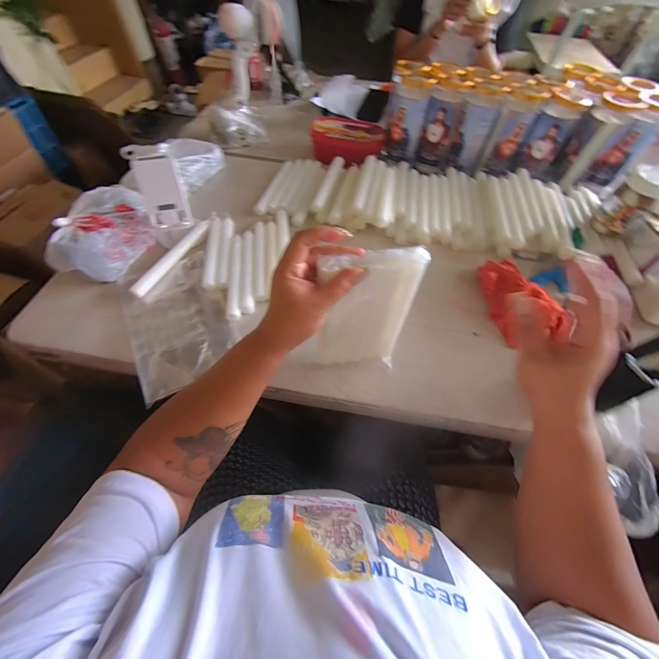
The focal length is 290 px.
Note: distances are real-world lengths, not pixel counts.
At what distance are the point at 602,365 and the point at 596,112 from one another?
2.231 ft

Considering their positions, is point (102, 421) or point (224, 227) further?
point (102, 421)

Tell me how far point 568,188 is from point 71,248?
3.379 feet

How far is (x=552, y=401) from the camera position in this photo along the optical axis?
26.0 cm

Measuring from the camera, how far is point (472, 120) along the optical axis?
654mm

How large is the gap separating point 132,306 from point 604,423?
0.738 meters

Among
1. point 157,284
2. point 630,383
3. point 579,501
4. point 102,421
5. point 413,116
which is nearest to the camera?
point 579,501

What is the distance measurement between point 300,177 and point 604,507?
744mm

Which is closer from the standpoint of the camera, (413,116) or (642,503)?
(642,503)

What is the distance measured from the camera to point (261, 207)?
638mm

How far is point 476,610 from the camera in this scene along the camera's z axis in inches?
7.66

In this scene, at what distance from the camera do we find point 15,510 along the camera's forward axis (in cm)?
53.1

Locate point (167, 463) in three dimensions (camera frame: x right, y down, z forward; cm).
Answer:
(-15.8, 13.1, 28.4)

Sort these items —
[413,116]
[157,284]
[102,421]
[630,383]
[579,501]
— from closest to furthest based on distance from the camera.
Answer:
[579,501] < [630,383] < [157,284] < [413,116] < [102,421]

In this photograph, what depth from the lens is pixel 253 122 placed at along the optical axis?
0.801m

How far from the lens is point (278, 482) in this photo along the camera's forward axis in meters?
0.504

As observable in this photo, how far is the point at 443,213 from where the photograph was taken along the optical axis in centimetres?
60.2

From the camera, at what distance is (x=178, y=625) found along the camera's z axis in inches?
6.83

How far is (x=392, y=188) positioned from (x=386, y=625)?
657 mm

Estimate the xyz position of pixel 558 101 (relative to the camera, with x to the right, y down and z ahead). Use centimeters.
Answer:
(47.1, -46.8, 59.7)

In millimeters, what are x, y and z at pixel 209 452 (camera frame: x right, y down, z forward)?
(-124, 127, 301)

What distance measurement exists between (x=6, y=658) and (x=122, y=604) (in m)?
0.051

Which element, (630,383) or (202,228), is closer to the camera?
(630,383)
